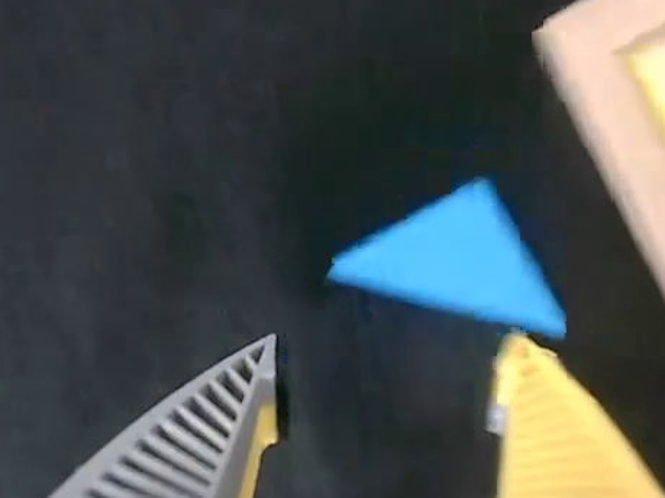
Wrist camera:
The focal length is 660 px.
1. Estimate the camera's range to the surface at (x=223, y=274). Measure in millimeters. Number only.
135
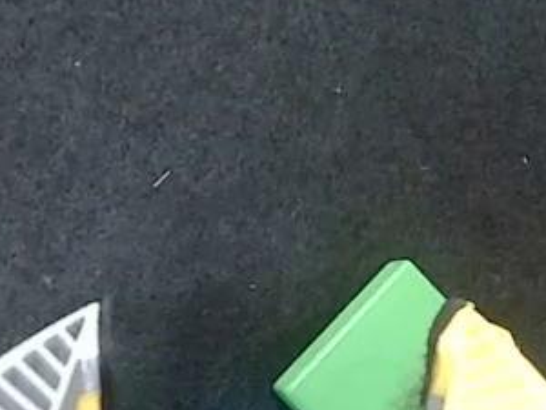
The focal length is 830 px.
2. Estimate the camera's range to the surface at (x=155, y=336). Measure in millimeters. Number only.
154
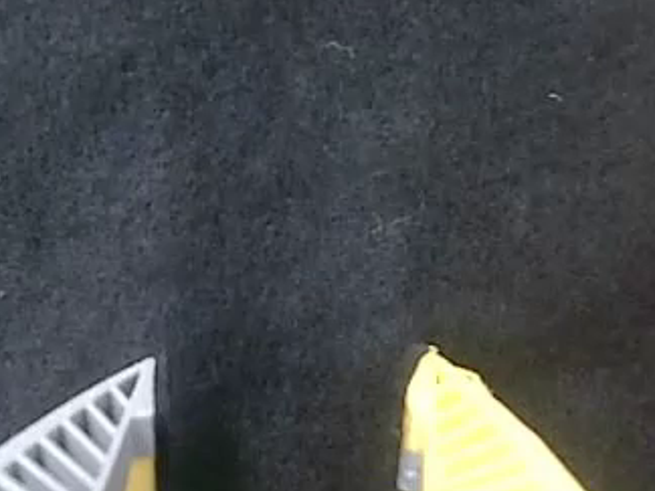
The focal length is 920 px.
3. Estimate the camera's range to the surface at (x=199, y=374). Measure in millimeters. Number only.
138
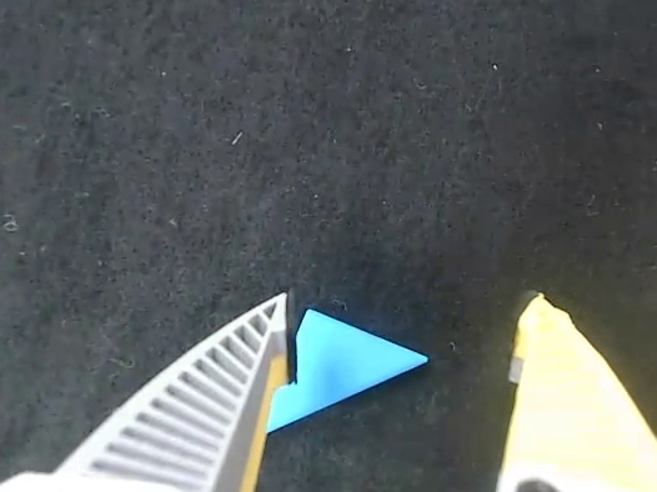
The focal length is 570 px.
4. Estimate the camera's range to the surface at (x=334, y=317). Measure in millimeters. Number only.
155
